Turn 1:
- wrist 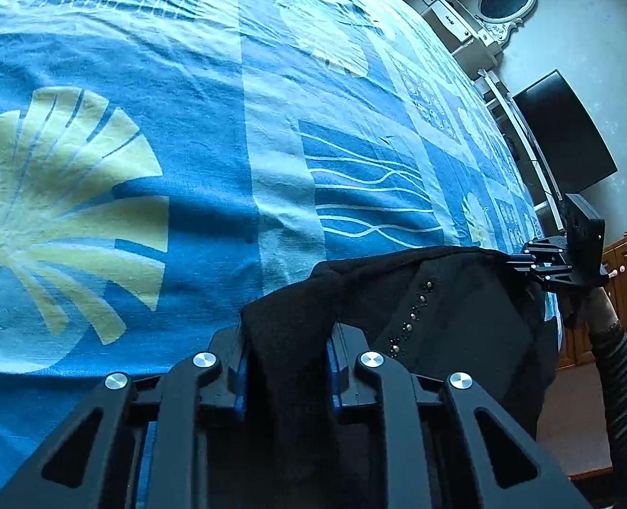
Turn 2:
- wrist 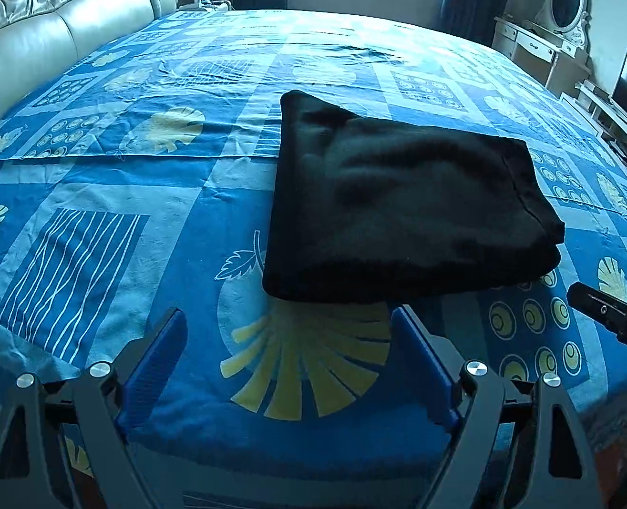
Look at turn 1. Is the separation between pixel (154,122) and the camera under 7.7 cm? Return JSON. {"result": false}
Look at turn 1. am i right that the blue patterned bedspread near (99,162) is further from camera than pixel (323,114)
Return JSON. {"result": false}
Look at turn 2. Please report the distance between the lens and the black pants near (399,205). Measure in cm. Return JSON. {"result_cm": 21.7}
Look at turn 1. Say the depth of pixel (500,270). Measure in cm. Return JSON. {"result_cm": 31.4}
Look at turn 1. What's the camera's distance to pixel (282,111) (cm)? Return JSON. {"result_cm": 18.2}
